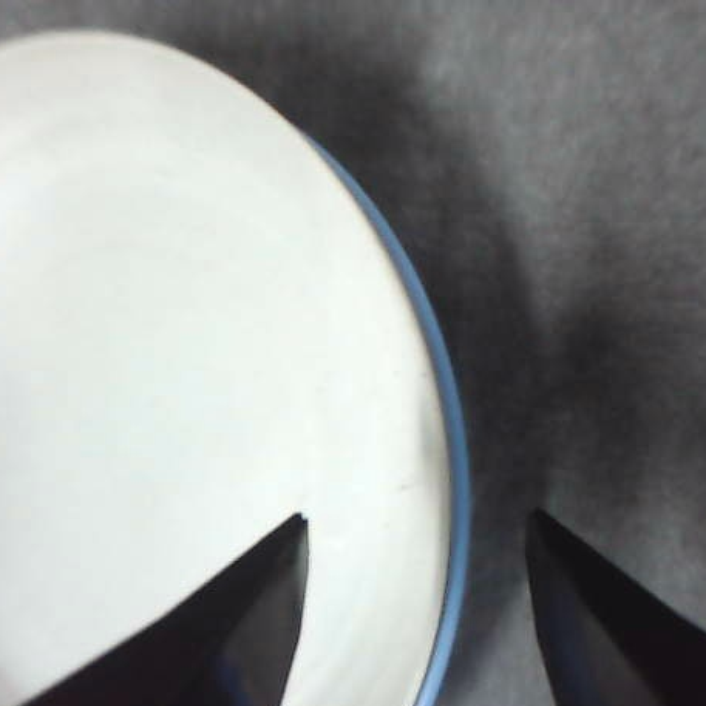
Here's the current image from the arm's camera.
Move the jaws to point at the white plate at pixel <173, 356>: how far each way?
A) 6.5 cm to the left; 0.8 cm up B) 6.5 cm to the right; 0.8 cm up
A)

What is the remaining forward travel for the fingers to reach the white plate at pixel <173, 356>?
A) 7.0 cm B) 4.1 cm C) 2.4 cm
A)

